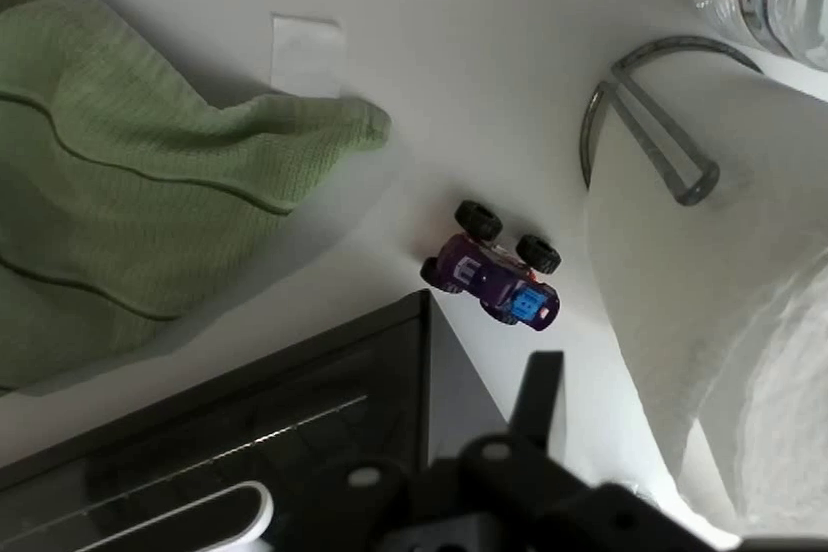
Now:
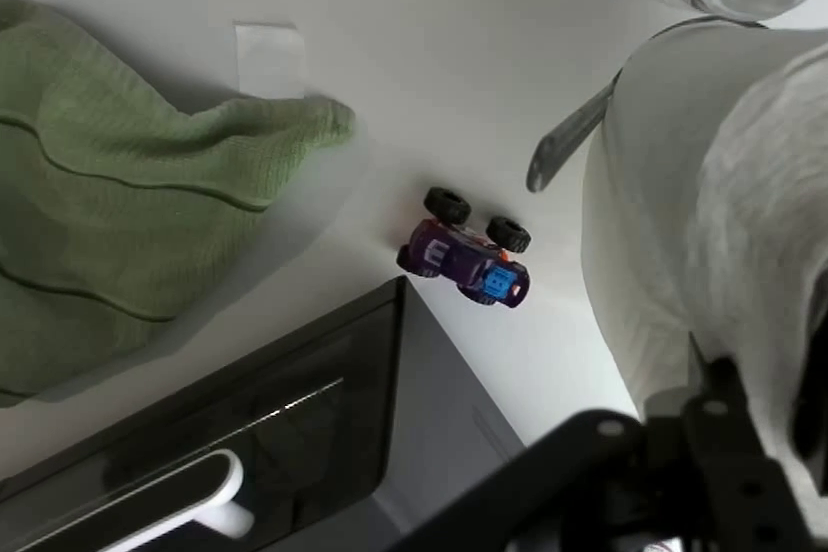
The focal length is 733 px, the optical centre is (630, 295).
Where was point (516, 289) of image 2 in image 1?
[544, 312]
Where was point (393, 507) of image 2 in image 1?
hidden
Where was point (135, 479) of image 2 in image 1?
[130, 489]
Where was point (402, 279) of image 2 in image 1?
[426, 293]
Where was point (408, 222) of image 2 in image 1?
[437, 235]
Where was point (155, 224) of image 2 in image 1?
[170, 220]
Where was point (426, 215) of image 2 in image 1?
[457, 229]
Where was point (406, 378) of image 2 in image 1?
[436, 405]
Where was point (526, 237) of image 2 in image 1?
[556, 258]
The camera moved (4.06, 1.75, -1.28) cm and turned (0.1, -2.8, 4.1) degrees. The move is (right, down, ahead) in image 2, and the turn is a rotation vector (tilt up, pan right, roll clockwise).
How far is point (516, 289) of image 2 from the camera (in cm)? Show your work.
Same point in image 1: (544, 312)
Lens distortion: small
Without the rotation = (544, 312) rotated by (-0.1, 2.8, -4.1) degrees = (582, 318)
Disparity in x = 582 − 516 = 66 px
Pixels from centre = 582 − 630 = -48 px
Depth = (focal length × move right − pixels from centre × move ahead) / disparity = (733 × 4.06 − (-48) × (-1.28)) / 66 = (2975.98 − 61.44) / 66 = 2914.54 / 66 = 44.2 cm
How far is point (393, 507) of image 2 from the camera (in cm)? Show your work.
Same point in image 1: hidden, so can't triangulate
Depth ≈ 30.3 cm
